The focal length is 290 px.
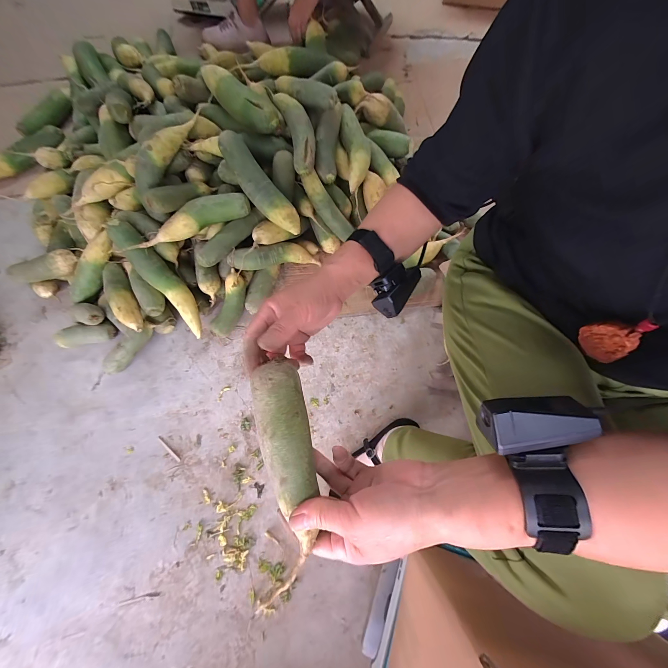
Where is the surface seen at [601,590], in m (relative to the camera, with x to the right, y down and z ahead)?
(0.191, 0.183, 0.205)

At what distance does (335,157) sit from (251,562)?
0.933m

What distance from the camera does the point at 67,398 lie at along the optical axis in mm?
692

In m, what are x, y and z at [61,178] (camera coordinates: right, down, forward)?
(-0.721, -0.412, 0.761)

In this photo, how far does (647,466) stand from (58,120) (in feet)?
5.600

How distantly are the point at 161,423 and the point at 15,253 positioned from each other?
0.742m

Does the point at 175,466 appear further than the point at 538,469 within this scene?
Yes

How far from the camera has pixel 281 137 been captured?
0.706 m

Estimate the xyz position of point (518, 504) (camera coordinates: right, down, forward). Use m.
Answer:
(0.123, 0.114, 0.192)

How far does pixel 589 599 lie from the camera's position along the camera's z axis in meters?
0.205

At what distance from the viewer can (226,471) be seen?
633mm

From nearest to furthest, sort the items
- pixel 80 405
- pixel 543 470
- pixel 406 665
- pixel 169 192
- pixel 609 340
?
pixel 543 470
pixel 609 340
pixel 406 665
pixel 169 192
pixel 80 405

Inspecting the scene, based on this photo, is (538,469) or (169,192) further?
(169,192)

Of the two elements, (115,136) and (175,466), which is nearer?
(175,466)

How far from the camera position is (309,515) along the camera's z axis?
0.228 m

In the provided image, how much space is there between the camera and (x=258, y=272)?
2.377 ft

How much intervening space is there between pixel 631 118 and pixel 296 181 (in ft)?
2.212

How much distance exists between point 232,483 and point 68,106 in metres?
1.394

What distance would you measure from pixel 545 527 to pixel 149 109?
1.091 metres

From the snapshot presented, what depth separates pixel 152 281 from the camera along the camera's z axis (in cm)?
64.0

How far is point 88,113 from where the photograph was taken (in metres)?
0.843

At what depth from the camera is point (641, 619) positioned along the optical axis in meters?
0.196

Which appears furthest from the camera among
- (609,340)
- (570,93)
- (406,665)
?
(406,665)
